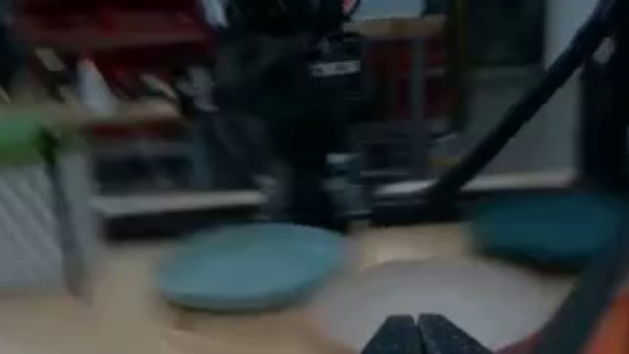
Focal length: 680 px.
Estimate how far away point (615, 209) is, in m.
0.796
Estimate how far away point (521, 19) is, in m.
4.502
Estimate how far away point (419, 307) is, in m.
0.584
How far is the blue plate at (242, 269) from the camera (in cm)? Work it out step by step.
Real span: about 17.9 cm
Opposite edges: (159, 267), (340, 267)
Span in the image = 340 - 159 = 181 px
Depth = focal length * real span / span in the image = 680 * 17.9 / 181 = 67.2 cm
